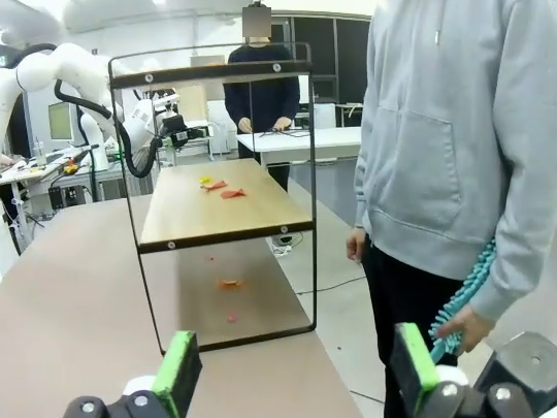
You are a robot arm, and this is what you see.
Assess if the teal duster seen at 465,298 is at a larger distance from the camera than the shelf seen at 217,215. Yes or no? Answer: yes
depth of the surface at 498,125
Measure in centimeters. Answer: 48.4 cm from the camera.
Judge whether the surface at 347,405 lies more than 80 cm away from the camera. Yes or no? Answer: no
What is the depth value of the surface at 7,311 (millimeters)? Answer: Maybe 542 mm.
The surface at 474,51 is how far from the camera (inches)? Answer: Around 18.5 in.
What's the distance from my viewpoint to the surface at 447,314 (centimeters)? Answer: It's 59.9 cm away.
